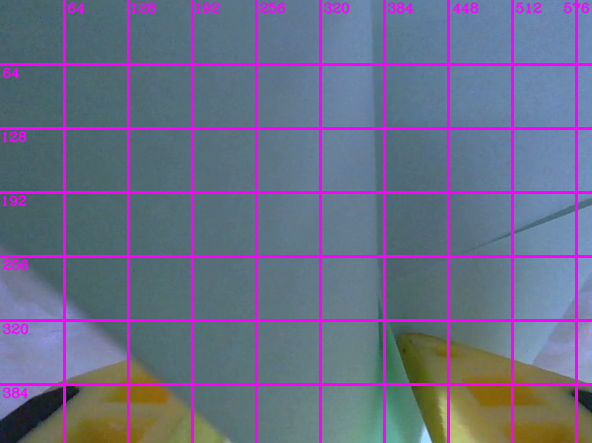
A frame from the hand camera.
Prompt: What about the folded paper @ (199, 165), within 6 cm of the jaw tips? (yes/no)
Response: Yes.

